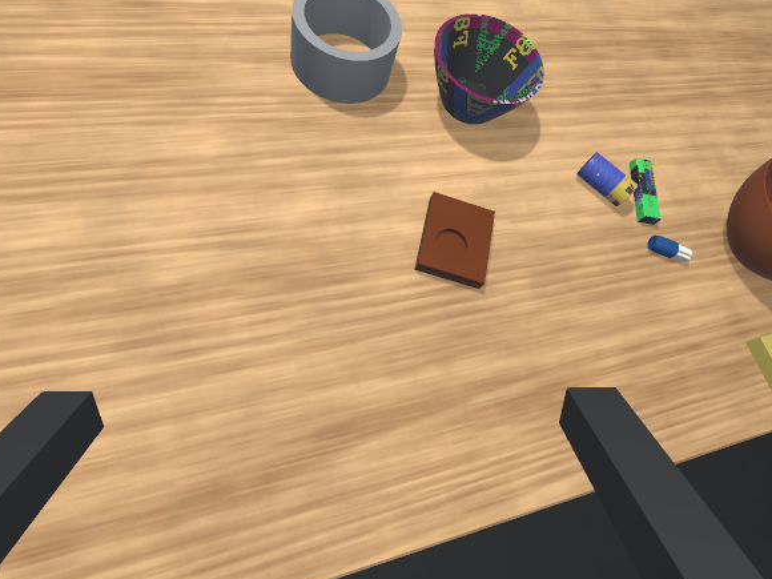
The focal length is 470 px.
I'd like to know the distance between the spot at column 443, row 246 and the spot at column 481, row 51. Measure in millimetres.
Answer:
approx. 213 mm
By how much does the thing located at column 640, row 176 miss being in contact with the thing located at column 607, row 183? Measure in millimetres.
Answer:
approx. 11 mm
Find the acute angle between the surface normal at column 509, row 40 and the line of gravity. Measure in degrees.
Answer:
approx. 71°
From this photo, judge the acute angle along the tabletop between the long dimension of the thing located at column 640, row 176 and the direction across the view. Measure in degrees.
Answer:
approx. 86°
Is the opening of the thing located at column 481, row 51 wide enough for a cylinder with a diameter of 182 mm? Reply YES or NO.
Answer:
NO
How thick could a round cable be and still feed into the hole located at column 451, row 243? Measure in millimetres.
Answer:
approx. 29 mm
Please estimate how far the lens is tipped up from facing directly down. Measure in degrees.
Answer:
approx. 26°
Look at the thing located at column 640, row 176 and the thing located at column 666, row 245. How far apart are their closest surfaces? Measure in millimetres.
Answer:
approx. 18 mm
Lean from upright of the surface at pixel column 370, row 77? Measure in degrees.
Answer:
approx. 0°
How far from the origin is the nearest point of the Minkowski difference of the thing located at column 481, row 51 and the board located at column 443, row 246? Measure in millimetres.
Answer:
approx. 83 mm
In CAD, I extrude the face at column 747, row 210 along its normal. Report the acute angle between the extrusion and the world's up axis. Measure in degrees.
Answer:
approx. 80°
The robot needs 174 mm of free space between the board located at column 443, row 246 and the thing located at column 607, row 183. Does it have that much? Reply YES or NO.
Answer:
NO
